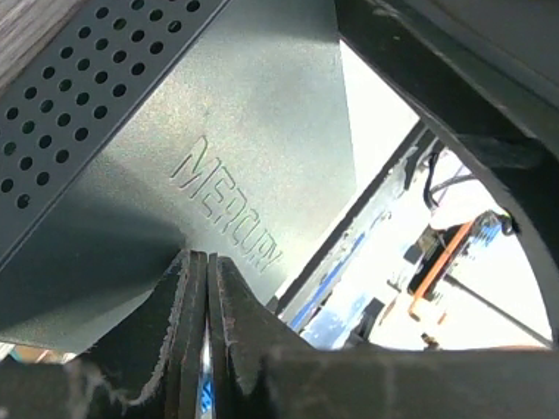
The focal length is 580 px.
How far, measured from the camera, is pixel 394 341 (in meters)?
1.155

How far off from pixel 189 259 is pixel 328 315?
0.517 metres

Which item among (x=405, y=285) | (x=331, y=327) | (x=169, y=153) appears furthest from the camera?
(x=405, y=285)

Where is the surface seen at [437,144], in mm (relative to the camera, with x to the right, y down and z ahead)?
(140, -58, 533)

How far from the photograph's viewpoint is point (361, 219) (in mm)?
487

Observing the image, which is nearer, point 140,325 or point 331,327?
point 140,325

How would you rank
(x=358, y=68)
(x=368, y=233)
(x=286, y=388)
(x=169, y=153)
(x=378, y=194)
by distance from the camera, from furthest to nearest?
1. (x=368, y=233)
2. (x=378, y=194)
3. (x=358, y=68)
4. (x=169, y=153)
5. (x=286, y=388)

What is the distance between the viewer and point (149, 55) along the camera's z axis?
96 millimetres

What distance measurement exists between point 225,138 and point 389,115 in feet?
0.859

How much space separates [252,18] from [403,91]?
49 mm

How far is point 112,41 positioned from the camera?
98 millimetres

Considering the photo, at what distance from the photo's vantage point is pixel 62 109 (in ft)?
0.313

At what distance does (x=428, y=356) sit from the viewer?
36mm

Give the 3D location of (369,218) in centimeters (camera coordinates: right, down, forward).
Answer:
(7.7, 0.7, 51.1)

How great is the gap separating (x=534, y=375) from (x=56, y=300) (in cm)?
9.4

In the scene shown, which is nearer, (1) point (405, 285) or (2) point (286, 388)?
(2) point (286, 388)

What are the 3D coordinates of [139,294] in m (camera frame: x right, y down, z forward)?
(-0.034, 0.020, 0.136)

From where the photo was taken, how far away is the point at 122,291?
5.06 inches

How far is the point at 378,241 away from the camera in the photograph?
653 millimetres

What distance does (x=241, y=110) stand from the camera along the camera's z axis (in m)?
0.124

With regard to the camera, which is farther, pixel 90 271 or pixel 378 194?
pixel 378 194

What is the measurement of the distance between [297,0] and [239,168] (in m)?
0.042

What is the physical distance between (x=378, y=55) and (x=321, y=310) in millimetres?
455
